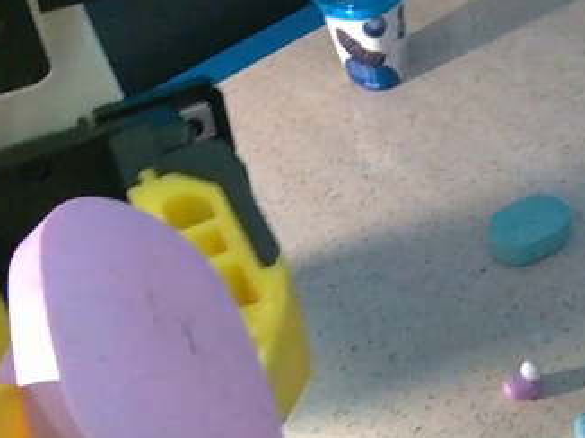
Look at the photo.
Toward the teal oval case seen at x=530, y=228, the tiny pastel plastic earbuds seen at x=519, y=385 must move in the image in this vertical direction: up.
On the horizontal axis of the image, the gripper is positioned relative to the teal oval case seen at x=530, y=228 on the left.
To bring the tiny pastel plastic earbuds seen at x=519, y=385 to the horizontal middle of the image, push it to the left.
